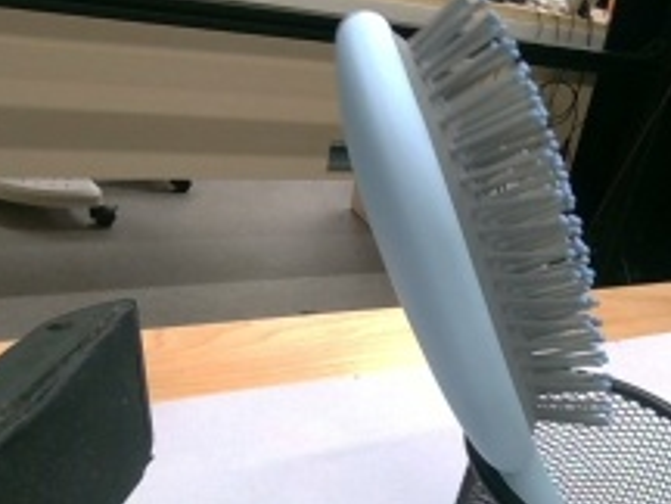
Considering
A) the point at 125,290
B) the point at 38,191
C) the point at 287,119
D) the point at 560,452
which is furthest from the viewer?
the point at 38,191

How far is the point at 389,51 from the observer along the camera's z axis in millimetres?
128

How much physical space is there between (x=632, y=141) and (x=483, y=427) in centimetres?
135.3

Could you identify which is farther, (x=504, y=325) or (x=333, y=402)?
(x=333, y=402)

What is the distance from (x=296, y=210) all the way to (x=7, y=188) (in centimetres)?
79.1

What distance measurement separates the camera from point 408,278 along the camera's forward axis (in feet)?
0.433

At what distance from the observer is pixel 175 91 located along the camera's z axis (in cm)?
130.0

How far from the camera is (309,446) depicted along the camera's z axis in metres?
0.319

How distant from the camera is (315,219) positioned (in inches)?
81.86

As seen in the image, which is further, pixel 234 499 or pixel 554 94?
pixel 554 94

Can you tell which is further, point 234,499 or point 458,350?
point 234,499

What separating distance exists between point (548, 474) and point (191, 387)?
241 millimetres

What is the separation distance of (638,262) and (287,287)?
32.56 inches

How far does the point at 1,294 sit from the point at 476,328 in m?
1.537

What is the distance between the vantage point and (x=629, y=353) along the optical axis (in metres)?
0.442

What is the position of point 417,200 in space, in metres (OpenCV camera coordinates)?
(0.015, -0.009, 0.122)

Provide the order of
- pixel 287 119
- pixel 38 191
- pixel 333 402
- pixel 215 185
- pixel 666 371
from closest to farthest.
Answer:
1. pixel 333 402
2. pixel 666 371
3. pixel 287 119
4. pixel 38 191
5. pixel 215 185

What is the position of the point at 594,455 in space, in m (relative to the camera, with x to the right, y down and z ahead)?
(0.094, 0.074, 0.234)

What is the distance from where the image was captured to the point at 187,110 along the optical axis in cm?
132.7

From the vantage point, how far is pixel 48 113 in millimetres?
1244

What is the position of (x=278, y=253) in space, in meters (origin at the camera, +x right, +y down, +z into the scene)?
(-0.149, 0.006, 1.838)

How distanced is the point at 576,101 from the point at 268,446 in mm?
1476

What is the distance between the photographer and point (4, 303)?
1.452 meters
